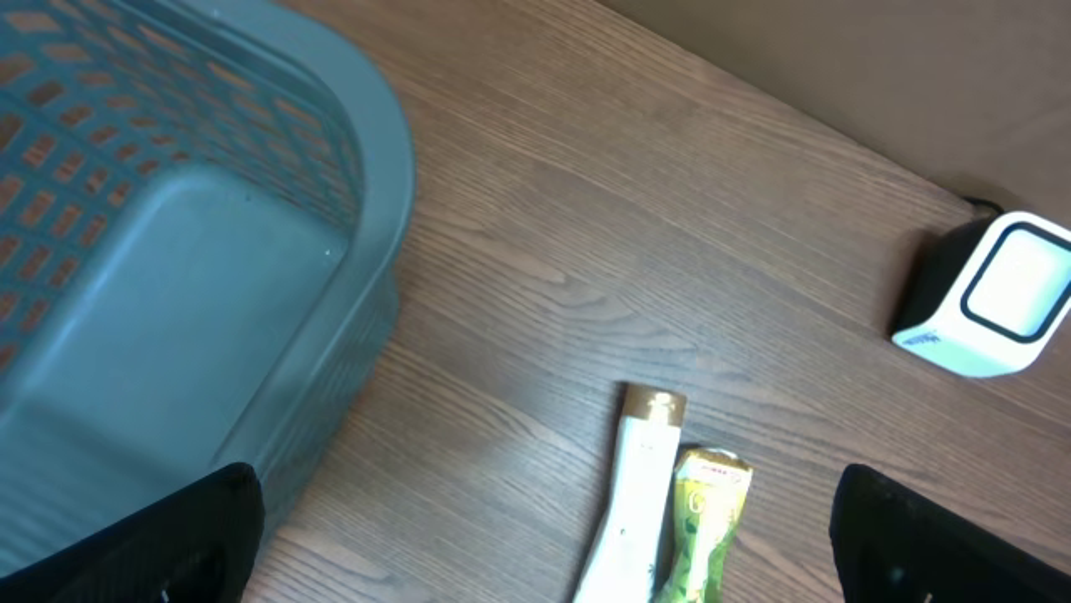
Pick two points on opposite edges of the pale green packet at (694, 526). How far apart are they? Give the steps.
Real size ≈ 4.6 cm
Edge pixels: (673, 523), (735, 533)
Apparent size = √((735 - 673)² + (533 - 523)²) = 63 px
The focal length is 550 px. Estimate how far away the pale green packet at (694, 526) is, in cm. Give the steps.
Depth = focal length · real size / apparent size = 550 · 4.6 / 63 = 40.2 cm
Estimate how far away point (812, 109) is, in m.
0.513
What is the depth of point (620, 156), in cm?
49.7
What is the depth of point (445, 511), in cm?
44.0
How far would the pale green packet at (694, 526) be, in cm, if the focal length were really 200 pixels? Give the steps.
Depth = focal length · real size / apparent size = 200 · 4.6 / 63 = 14.6 cm
